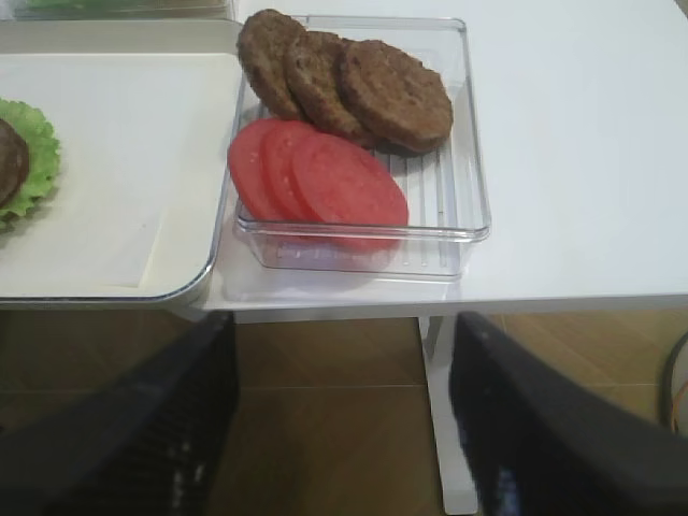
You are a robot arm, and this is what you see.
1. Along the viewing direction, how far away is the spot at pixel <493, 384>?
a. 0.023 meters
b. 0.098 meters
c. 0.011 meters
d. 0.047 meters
b.
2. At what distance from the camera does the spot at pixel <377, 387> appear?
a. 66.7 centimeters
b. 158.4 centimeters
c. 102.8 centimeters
c.
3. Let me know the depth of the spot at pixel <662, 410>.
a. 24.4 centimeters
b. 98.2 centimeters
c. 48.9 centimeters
b.
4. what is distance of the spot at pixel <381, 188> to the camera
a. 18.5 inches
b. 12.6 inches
b.
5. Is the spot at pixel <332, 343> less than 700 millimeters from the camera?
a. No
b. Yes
a.
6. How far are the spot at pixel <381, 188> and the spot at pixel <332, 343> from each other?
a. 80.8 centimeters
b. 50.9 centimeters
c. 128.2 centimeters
a.
